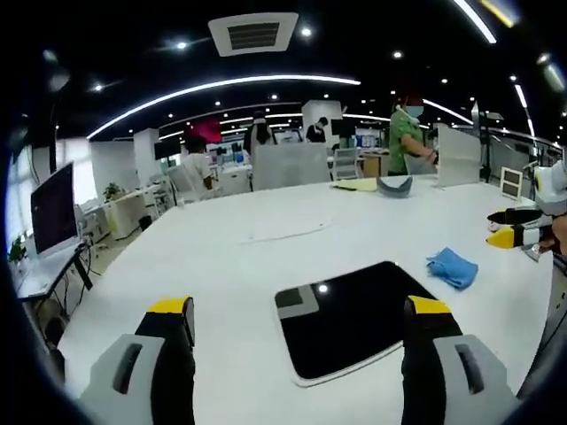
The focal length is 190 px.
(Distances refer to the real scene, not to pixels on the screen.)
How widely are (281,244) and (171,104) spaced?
17.770 feet

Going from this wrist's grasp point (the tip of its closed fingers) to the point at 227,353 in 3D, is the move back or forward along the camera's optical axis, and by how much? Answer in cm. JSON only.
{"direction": "forward", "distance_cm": 5.6}

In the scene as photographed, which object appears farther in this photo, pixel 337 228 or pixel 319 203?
pixel 319 203

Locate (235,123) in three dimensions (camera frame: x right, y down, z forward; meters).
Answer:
(-1.987, -3.104, 5.481)

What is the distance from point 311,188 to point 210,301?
0.797 m

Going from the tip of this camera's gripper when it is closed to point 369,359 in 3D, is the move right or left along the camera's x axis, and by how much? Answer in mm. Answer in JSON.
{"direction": "right", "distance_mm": 88}

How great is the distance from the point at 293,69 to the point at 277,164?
3808 millimetres

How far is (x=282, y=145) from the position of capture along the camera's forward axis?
1071 millimetres

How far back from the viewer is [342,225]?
51.2 cm

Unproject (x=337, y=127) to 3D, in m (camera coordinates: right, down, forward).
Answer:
(0.957, -1.956, 3.736)

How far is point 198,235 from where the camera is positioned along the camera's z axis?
53.4 cm

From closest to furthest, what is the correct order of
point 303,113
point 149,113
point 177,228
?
point 177,228, point 149,113, point 303,113

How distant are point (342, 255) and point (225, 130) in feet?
20.829

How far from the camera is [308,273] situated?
0.334m

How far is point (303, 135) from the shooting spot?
18.298ft

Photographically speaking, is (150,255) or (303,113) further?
(303,113)

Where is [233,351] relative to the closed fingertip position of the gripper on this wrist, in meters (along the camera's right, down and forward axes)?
(-0.076, 0.122, 0.061)

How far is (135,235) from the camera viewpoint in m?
2.530

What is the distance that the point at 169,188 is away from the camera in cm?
320.6

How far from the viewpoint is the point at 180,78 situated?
246.9 centimetres

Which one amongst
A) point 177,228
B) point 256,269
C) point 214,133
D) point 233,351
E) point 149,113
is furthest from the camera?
point 149,113

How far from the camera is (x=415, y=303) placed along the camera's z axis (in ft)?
0.271

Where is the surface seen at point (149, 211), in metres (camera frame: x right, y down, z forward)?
(-3.034, -0.110, 3.038)

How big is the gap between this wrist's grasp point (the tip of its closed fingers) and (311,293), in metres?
0.171

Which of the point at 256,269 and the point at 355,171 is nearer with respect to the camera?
the point at 256,269

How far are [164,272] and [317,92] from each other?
6.202 m

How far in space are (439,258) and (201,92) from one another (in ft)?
17.521
